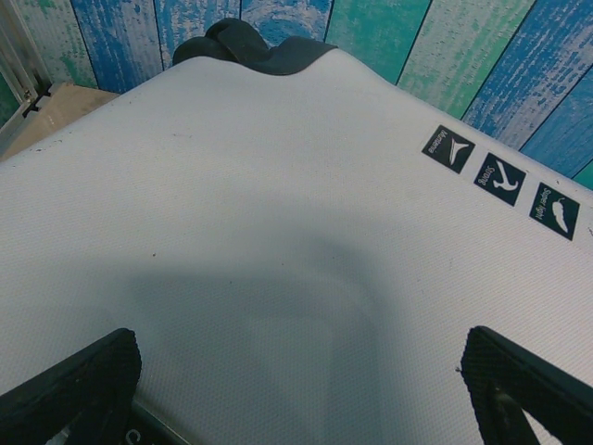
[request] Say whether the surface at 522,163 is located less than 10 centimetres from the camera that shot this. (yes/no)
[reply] no
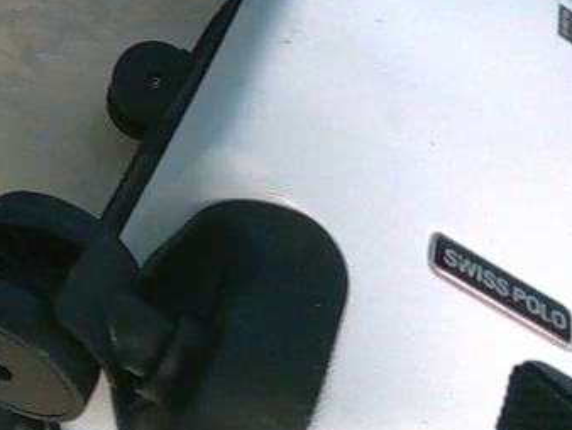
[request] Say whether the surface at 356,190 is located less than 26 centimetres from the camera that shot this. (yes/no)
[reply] yes
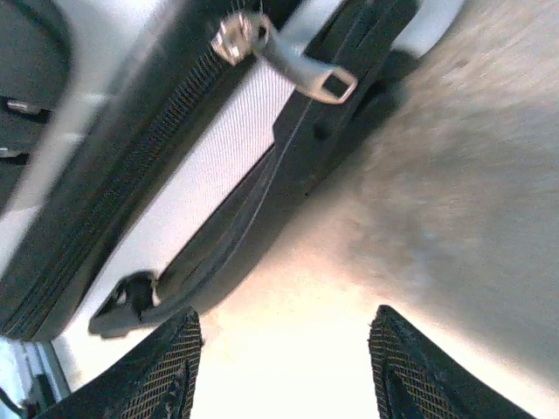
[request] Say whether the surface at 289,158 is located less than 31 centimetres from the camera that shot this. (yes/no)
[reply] yes
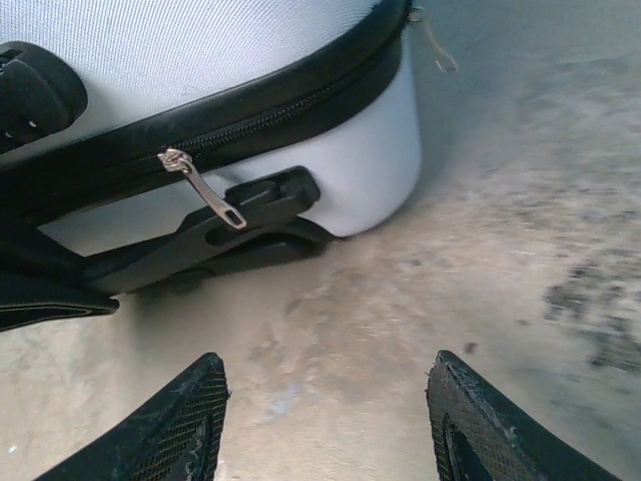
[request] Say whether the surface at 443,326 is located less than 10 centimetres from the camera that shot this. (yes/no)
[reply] no
